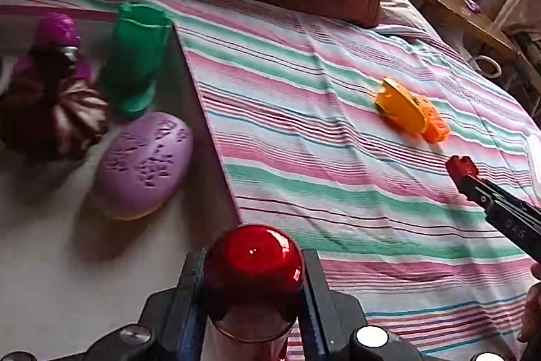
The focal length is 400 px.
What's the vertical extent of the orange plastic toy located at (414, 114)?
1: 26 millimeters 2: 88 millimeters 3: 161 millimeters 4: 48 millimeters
1: 26 millimeters
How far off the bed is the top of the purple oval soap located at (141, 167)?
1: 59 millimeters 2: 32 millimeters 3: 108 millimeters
2: 32 millimeters
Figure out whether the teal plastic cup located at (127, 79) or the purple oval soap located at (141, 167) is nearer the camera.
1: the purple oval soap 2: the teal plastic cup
1: the purple oval soap
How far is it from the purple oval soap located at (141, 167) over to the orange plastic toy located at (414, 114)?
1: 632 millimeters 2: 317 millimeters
2: 317 millimeters
